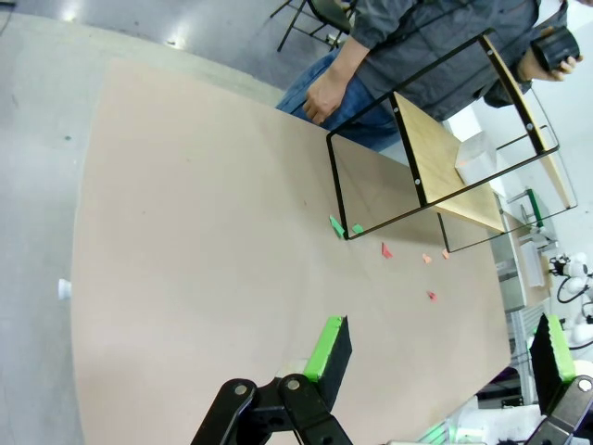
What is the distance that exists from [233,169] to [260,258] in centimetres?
13.9

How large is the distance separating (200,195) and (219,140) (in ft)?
0.337

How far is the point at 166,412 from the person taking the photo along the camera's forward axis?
290mm

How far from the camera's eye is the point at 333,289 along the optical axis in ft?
1.741

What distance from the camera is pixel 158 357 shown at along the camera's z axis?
1.013 ft

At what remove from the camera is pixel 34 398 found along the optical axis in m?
0.588

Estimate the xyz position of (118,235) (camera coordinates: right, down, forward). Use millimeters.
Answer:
(-198, -5, 321)

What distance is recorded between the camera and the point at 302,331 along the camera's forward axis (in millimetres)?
465

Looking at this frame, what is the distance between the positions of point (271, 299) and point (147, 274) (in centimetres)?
17.9

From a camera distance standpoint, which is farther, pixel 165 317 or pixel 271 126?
pixel 271 126

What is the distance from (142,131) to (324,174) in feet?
1.122

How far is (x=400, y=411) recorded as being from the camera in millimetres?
521

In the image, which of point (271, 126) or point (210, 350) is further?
point (271, 126)

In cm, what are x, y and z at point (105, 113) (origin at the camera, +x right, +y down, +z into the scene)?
(-24.7, -15.7, 34.6)

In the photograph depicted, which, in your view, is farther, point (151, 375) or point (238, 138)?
point (238, 138)

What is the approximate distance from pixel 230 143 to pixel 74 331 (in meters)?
0.349

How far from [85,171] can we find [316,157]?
41.6cm

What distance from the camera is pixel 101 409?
0.240m

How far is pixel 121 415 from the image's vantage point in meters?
0.253

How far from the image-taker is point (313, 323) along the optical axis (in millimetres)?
483

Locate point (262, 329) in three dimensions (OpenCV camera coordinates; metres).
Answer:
(-0.053, 0.118, 0.427)

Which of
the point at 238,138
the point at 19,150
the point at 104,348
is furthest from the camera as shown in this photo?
the point at 19,150

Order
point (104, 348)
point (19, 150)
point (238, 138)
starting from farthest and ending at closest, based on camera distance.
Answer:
point (19, 150) > point (238, 138) > point (104, 348)
